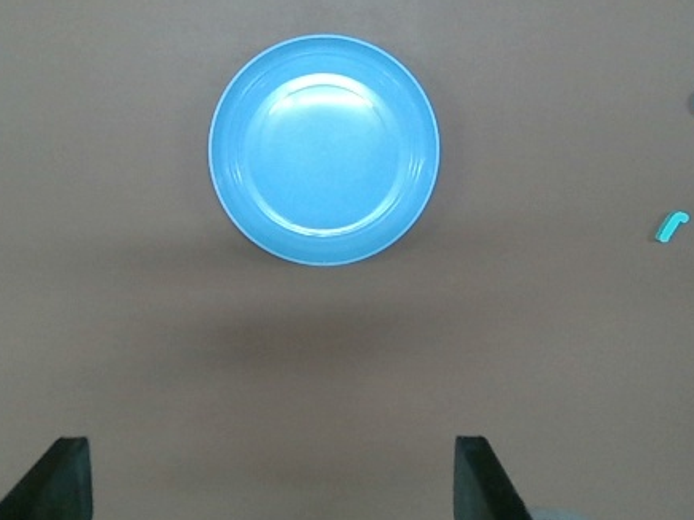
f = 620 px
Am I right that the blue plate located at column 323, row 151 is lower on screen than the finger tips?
No.

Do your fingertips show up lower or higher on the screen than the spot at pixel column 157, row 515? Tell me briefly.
The fingertips are higher in the camera image.

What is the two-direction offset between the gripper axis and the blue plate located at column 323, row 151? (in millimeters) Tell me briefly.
Move 19 millimeters right and 86 millimeters up.

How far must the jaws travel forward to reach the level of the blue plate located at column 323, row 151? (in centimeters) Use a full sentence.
The gripper's remaining advance to be level with the blue plate located at column 323, row 151 is 39.0 centimeters.

